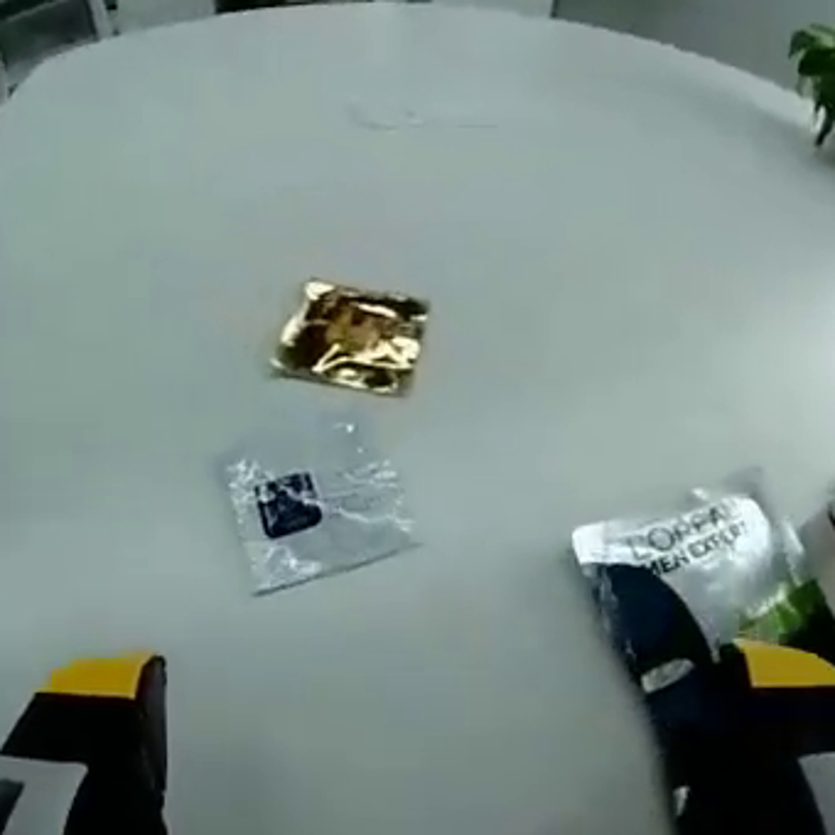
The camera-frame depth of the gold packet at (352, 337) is 9.4 inches.
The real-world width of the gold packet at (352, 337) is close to 2.6 inches.
